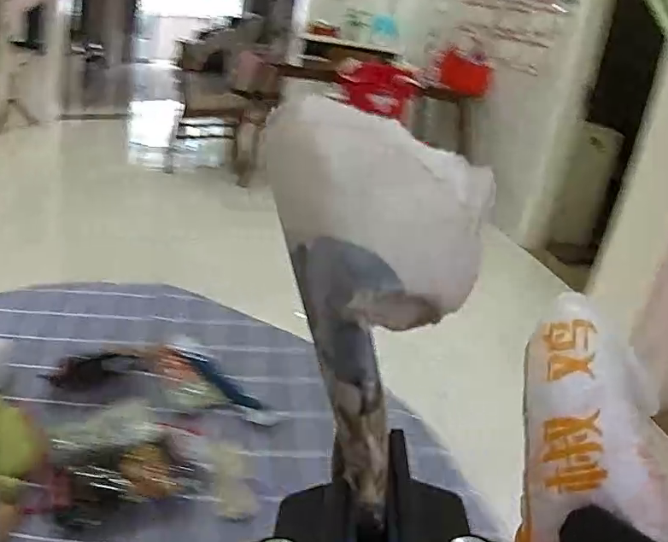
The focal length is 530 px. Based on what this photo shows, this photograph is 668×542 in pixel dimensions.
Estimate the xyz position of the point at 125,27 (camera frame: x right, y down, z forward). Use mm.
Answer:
(-2029, -2383, 4443)

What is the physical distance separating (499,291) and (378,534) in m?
2.250

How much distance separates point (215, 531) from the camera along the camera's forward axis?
0.862ft

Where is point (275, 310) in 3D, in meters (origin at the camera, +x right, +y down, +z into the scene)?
(-0.199, 0.132, 1.780)

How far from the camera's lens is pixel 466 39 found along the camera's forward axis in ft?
10.553

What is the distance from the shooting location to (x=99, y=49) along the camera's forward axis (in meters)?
4.421

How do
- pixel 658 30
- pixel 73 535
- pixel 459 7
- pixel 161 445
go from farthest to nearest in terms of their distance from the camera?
pixel 459 7, pixel 658 30, pixel 161 445, pixel 73 535

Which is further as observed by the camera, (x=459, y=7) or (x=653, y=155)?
(x=459, y=7)

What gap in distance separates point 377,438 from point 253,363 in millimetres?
323

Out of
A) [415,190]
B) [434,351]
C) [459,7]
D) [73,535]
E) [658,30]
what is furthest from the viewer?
[459,7]

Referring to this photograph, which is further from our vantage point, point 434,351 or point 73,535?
point 434,351

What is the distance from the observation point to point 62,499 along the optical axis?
25.6cm

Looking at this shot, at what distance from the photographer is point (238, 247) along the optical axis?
2162 millimetres

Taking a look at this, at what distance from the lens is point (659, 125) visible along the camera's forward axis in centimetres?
144.0

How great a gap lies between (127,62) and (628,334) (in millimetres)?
4751

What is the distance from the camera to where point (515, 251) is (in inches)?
106.15

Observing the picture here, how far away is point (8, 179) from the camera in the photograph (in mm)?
2551

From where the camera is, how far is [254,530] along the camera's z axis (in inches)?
10.52

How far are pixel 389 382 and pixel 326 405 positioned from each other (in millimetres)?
1186

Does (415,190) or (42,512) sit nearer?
(415,190)

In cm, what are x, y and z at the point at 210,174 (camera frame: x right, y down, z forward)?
(-72.0, -56.8, 299.1)

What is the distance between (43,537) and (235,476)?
0.409 feet

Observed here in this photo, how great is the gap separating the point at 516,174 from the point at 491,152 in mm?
289
